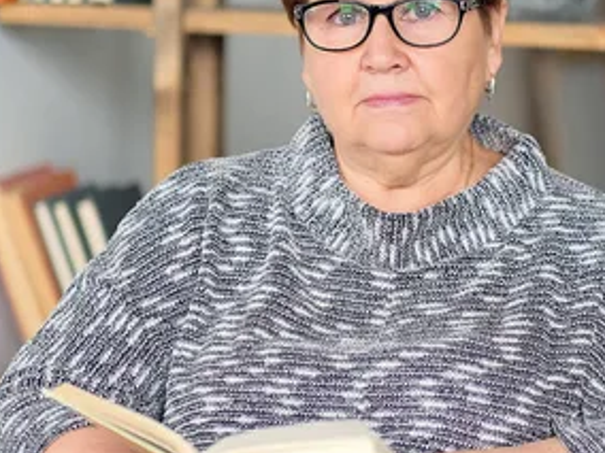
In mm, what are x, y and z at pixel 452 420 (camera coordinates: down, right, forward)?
(182, 141, 3141)

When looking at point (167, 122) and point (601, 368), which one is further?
point (167, 122)

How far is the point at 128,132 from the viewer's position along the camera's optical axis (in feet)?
18.9

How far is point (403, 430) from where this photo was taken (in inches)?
123

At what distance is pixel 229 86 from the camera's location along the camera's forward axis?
6.66 metres

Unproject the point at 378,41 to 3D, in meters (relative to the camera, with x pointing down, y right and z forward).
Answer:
(-0.18, 0.07, 3.25)

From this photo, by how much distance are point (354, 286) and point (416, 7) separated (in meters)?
0.28

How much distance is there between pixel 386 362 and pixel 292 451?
2.35 feet

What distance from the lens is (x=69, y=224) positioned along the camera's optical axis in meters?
5.04

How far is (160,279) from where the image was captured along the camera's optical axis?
330 cm

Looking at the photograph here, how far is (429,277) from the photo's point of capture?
3295mm

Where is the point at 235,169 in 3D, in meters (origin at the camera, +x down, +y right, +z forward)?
(-0.06, -0.07, 3.49)

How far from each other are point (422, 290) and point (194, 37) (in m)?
1.90

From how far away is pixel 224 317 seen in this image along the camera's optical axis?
329 centimetres

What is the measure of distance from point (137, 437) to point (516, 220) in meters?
0.73

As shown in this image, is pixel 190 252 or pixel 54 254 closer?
pixel 190 252

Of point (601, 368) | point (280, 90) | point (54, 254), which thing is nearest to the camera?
point (601, 368)

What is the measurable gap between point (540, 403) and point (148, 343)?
1.29 ft

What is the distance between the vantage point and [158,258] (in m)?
3.32

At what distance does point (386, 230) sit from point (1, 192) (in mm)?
1629

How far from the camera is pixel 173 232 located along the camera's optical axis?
3348mm

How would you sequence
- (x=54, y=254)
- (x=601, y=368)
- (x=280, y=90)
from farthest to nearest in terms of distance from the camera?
1. (x=280, y=90)
2. (x=54, y=254)
3. (x=601, y=368)

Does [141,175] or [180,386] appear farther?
[141,175]
